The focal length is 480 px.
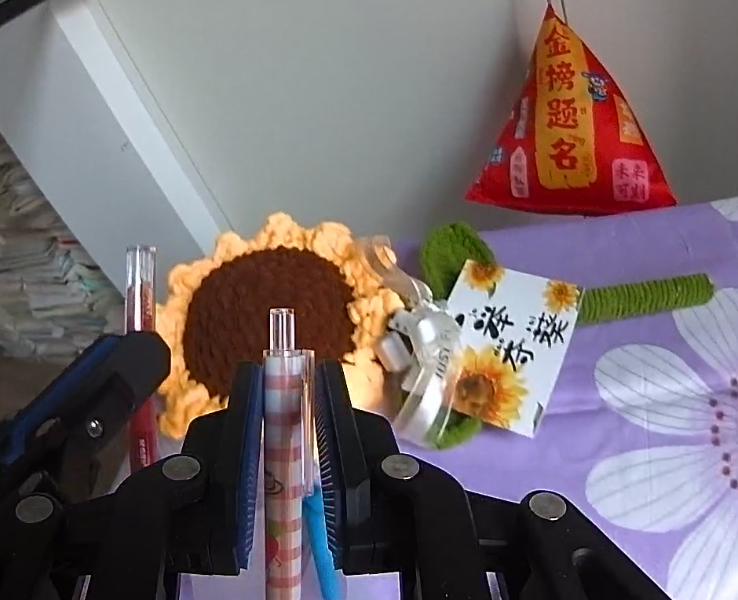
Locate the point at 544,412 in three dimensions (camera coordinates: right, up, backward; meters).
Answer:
(0.106, -0.068, -0.270)

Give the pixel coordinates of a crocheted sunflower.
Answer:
[258,312]

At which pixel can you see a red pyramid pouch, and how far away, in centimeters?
(566, 130), 39.9 centimeters

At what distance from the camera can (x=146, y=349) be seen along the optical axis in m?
0.14

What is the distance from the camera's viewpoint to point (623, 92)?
1.580 ft

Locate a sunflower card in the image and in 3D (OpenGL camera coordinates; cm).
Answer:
(511, 350), at (9.1, -3.3, -29.8)

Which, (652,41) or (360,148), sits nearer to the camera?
(652,41)

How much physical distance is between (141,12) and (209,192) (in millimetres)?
286

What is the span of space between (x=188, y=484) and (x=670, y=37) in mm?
609

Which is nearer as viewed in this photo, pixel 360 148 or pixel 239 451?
pixel 239 451

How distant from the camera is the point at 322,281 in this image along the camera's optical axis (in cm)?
33.9

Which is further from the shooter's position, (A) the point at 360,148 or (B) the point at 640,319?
(A) the point at 360,148

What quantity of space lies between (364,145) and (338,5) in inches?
7.21

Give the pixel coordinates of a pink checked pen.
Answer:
(282, 535)

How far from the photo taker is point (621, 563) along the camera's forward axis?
0.201 ft

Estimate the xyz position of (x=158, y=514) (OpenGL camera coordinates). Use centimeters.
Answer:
(-3.1, -3.5, -6.6)

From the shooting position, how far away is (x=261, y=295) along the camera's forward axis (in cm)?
31.7

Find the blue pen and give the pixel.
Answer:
(319, 546)

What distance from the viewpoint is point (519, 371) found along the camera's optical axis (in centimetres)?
28.9

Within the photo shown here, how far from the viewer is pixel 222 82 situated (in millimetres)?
534

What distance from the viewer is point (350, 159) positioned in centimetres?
60.5

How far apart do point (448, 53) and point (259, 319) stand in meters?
0.37

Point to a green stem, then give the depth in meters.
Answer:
[645, 298], 0.296 meters
